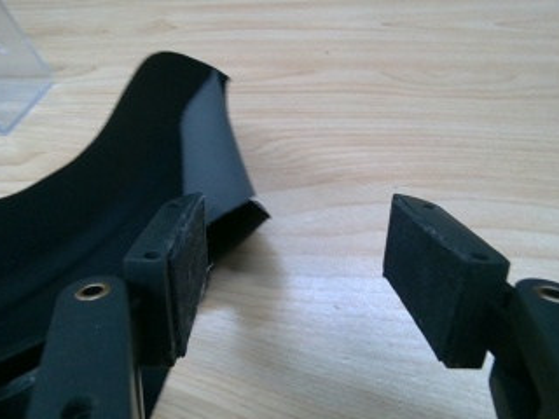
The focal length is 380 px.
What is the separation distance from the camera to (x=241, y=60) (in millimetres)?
279

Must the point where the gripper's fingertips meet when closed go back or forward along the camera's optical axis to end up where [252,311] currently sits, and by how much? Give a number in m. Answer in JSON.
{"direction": "forward", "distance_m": 0.050}

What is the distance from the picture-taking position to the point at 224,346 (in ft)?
0.51

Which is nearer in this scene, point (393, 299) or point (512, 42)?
point (393, 299)

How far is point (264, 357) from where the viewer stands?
0.15 meters

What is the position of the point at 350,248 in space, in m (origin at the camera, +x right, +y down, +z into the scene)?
(0.032, 0.018, 0.175)

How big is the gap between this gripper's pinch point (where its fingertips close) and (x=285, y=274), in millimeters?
63

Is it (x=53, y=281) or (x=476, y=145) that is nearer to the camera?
(x=53, y=281)

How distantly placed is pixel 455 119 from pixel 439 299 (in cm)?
16.6

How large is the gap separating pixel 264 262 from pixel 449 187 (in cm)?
9.8

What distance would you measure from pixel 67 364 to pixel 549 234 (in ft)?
0.62

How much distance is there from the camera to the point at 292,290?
166mm

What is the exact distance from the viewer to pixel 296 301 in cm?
16.3

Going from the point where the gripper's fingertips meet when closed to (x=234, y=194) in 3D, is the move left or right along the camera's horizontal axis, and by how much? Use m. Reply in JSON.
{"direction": "left", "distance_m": 0.020}

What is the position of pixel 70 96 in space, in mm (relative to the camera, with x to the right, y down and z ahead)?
(-159, -86, 281)

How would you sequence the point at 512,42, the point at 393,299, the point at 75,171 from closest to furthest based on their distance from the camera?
the point at 393,299 → the point at 75,171 → the point at 512,42

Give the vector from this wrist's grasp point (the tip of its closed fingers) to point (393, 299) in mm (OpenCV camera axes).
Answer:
(43, 31, 46)

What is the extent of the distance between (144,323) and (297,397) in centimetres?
9.1

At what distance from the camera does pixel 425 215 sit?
91 mm

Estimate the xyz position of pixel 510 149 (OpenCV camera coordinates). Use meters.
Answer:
(0.119, -0.031, 0.199)

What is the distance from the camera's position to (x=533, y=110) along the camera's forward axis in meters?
0.21

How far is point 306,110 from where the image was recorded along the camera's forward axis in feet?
0.77

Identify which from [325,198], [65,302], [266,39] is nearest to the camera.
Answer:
[65,302]

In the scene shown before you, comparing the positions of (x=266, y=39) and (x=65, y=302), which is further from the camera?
(x=266, y=39)

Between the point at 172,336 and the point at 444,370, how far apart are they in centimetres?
11.2

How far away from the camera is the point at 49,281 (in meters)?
0.18
